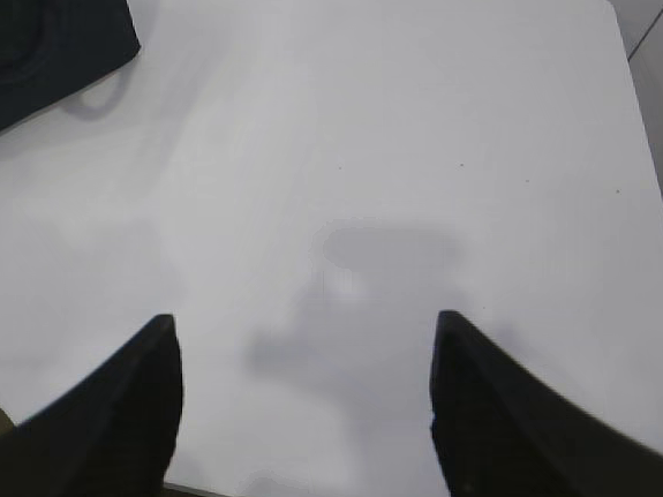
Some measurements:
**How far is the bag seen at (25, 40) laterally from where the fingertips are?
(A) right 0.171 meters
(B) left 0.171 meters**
B

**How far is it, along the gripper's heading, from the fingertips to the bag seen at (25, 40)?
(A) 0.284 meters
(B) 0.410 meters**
A

